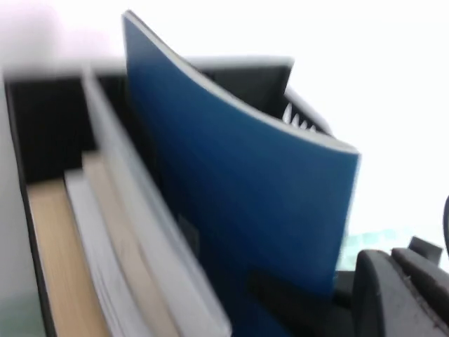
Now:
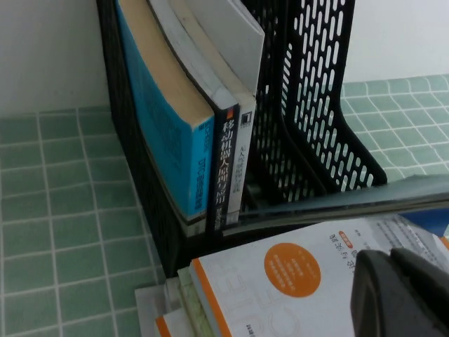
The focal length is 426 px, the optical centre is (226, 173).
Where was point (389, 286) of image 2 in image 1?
on the gripper
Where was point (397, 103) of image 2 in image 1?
hidden
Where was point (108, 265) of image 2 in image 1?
out of view
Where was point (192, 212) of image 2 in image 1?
out of view
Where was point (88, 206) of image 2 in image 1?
out of view
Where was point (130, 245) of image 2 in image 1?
out of view
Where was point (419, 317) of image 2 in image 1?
on the gripper
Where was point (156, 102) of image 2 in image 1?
out of view
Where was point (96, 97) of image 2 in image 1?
[20, 282]
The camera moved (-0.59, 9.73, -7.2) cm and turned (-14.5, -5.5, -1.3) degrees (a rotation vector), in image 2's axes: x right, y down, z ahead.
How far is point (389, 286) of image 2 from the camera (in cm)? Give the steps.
Match in image 1: it moves with the camera, so can't triangulate
Depth by eye ≈ 9.2 cm
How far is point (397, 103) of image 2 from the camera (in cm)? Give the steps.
Match in image 1: hidden, so can't triangulate
Depth by eye ≈ 77.9 cm
